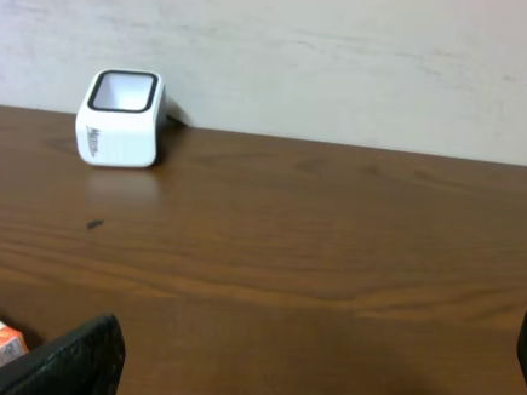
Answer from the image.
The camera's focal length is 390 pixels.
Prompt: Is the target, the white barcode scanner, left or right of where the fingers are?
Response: left

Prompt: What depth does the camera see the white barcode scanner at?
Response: 0.451 m

